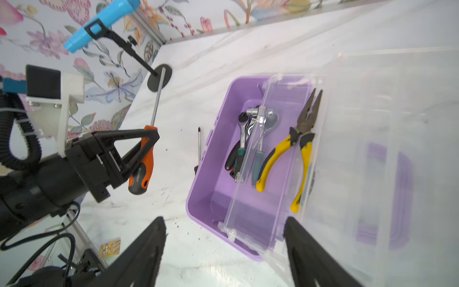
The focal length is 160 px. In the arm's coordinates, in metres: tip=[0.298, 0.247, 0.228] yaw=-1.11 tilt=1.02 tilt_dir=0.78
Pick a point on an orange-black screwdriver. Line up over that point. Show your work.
Orange-black screwdriver: at (146, 160)
Going straight down, the gripper lands at: (281, 225)
Gap right in the picture ≈ -0.161 m
Gap up in the picture ≈ 0.085 m
Picture right, in the arm's axes = (cos(yaw), sin(yaw)) = (cos(-1.11), sin(-1.11)) = (0.445, -0.896)
Picture up, in the arm's axes = (-sin(yaw), cos(yaw)) = (0.896, 0.445)
Move = gap right · picture right + gap up · picture up = -0.161 · (0.445, -0.896) + 0.085 · (0.896, 0.445) = (0.005, 0.182) m
New position = tip + move = (0.298, 0.247) + (0.005, 0.182) = (0.303, 0.429) m
Distance to move = √(0.005² + 0.182²) = 0.182 m
Lined up before the move (within 0.02 m)? 0.182 ≥ 0.02, so no
